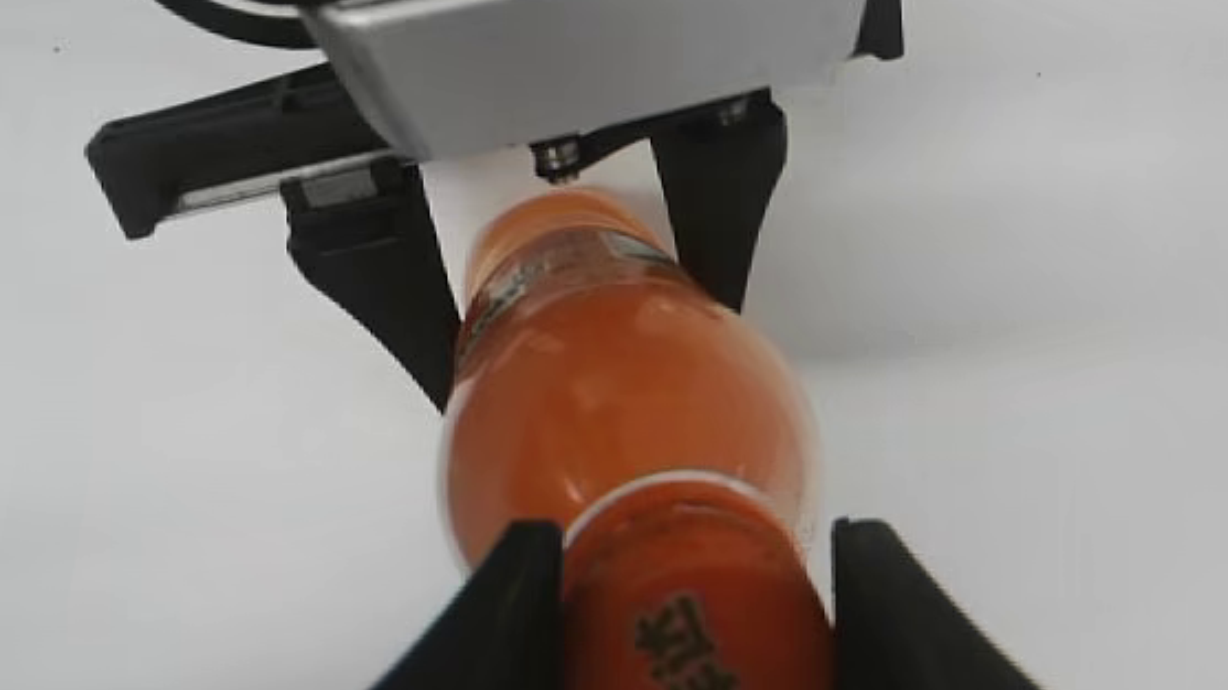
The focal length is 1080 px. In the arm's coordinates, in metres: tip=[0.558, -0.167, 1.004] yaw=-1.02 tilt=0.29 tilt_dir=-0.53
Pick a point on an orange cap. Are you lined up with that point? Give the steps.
Orange cap: pixel (695, 658)
Going straight down, the gripper lands at: (700, 612)
Offset right in the image ≈ -0.005 m
Offset up in the image ≈ 0.003 m
Image right, in the arm's axes = (cos(yaw), sin(yaw)) = (cos(-1.02), sin(-1.02)) = (0.523, -0.852)
Image up, in the arm's axes = (-sin(yaw), cos(yaw)) = (0.852, 0.523)
Move = offset right · image right + offset up · image up = -0.005 · (0.523, -0.852) + 0.003 · (0.852, 0.523) = (0.000, 0.006) m
New position = tip + move = (0.558, -0.167) + (0.000, 0.006) = (0.558, -0.161) m
Length of the move = √(0.000² + 0.006²) = 0.006 m
Lined up (within 0.02 m)? 0.006 < 0.02, so yes
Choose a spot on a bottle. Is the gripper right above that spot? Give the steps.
Bottle: pixel (618, 382)
Going straight down, the gripper lands at: (700, 612)
Offset right in the image ≈ -0.003 m
Offset up in the image ≈ 0.020 m
Image right, in the arm's axes = (cos(yaw), sin(yaw)) = (cos(-1.02), sin(-1.02)) = (0.523, -0.852)
Image up, in the arm's axes = (-sin(yaw), cos(yaw)) = (0.852, 0.523)
Move = offset right · image right + offset up · image up = -0.003 · (0.523, -0.852) + 0.020 · (0.852, 0.523) = (0.015, 0.013) m
New position = tip + move = (0.558, -0.167) + (0.015, 0.013) = (0.573, -0.154) m
Length of the move = √(0.015² + 0.013²) = 0.01985 m
Lined up (within 0.02 m)? 0.01985 < 0.02, so yes
